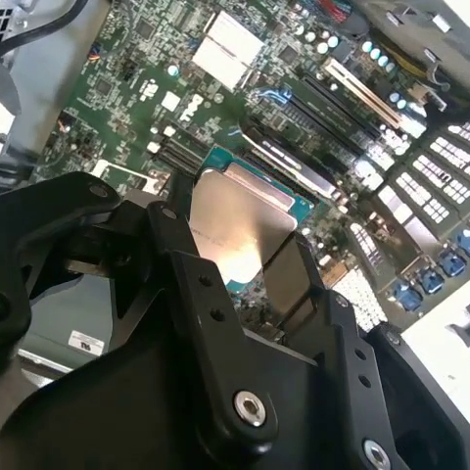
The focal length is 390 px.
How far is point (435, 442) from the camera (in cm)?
8.7
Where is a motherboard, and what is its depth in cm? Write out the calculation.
Pixel: (180, 75)
Edge pixels: (84, 57), (400, 155)
Apparent size = √((400 − 84)² + (155 − 57)²) = 331 px
Physical size ≈ 29.3 cm
Depth = focal length × physical size ÷ apparent size = 390 × 29.3 ÷ 331 = 34.5 cm
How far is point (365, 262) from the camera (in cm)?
34.6
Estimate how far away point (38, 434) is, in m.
0.053
